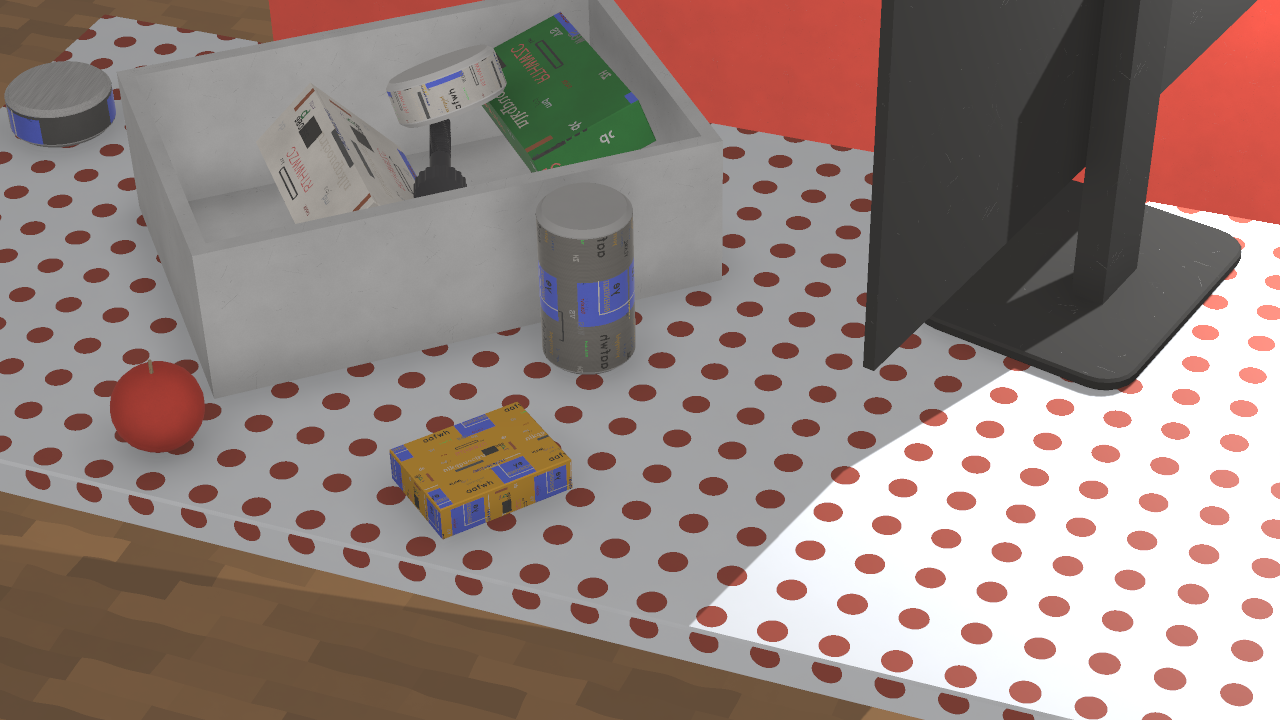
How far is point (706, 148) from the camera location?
1.693 meters

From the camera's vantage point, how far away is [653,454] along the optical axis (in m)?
1.607

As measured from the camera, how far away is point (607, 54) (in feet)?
6.132

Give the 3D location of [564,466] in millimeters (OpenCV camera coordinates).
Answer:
(-49, 69, 1564)

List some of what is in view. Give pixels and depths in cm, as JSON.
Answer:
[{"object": "monitor", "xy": [1005, 151], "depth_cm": 153.9}, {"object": "box", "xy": [563, 100], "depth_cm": 176.2}]

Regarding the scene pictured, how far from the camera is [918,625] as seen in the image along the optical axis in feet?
4.827

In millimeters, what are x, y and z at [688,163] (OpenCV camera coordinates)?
(34, -139, 1695)

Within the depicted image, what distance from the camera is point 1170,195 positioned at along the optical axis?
2.181 metres

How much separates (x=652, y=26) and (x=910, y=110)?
90.2cm

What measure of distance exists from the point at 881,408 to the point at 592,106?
0.311 meters

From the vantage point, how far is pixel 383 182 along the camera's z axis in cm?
171.0

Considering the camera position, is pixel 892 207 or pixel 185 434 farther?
pixel 185 434

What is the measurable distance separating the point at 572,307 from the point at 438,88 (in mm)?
210

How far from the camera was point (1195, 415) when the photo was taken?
5.352ft

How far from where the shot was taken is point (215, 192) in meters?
1.861

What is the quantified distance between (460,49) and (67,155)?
35.0 centimetres

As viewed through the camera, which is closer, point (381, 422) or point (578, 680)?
point (381, 422)

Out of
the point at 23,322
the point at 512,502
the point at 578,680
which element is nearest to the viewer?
the point at 512,502
